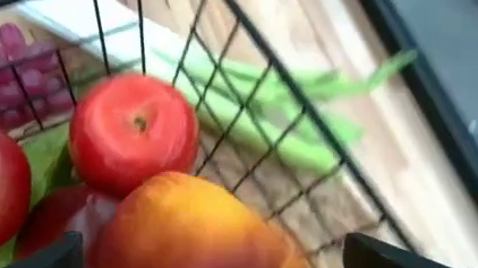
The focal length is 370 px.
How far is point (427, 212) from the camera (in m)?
0.32
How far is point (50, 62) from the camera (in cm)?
27.6
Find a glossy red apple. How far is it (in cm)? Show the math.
Location: (134, 130)
Endpoints: (70, 154), (191, 107)
Apparent span = sqrt((191 - 70)^2 + (154 - 107)^2) = 130 px
Actual span ≈ 7.9 cm
Distance from the camera = focal length * actual span / apparent span = 370 * 7.9 / 130 = 22.5 cm
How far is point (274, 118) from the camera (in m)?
0.30
